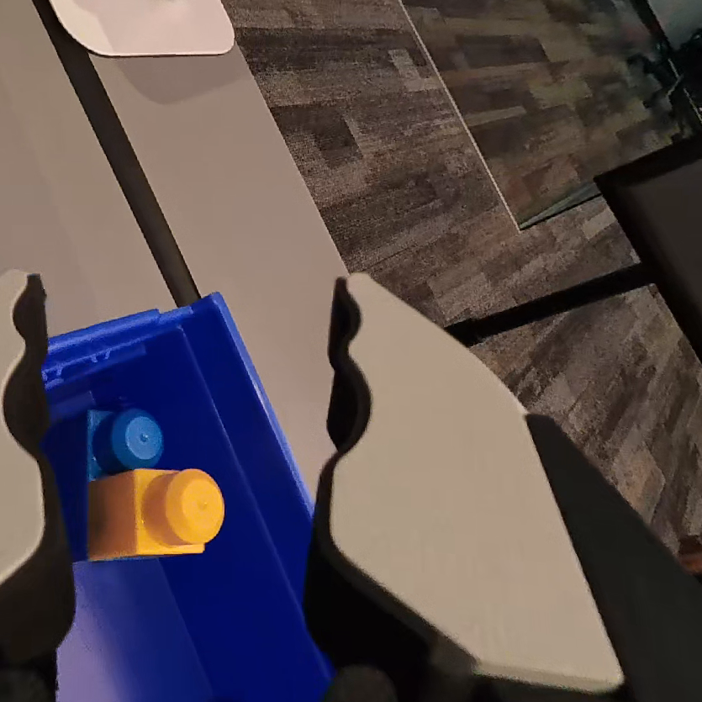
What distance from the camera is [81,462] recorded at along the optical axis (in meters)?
0.277

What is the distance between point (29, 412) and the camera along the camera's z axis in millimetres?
97

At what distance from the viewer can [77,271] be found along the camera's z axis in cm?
34.2

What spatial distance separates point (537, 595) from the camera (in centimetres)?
7.6

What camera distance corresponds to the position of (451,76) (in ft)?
9.303

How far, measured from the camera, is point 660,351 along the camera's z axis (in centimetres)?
356.7

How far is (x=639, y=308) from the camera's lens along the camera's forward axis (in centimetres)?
357.9

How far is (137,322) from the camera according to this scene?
240mm
